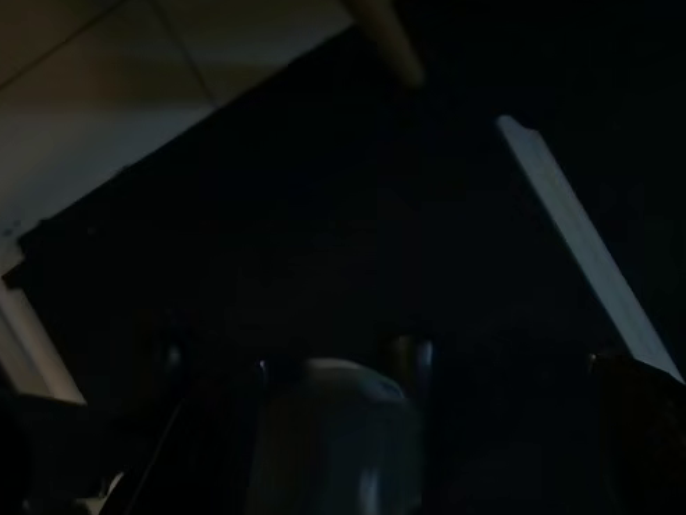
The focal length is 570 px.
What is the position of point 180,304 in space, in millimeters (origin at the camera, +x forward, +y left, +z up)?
(665, 190, -55)

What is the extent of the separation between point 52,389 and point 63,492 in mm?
361

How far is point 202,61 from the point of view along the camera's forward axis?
0.667 meters

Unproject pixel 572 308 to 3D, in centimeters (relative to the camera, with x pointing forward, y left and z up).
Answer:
(56.9, -24.1, -5.3)

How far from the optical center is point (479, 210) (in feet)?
1.948

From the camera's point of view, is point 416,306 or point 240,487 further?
point 416,306

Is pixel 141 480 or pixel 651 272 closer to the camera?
pixel 141 480

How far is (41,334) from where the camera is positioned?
0.706m

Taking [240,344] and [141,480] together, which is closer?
[141,480]

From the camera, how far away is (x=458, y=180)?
598 millimetres

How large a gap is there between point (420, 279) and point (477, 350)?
0.098 meters

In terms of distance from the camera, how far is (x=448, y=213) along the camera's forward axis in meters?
0.600

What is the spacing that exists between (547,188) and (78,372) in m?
0.591

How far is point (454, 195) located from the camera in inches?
23.58

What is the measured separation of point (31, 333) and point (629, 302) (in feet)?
2.297

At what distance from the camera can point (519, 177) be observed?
584 millimetres

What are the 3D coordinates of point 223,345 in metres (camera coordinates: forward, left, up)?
(0.654, 0.138, -0.103)

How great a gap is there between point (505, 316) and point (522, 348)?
1.50 inches

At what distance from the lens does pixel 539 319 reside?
0.577m

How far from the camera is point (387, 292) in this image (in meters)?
0.615

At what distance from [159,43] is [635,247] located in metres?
0.590
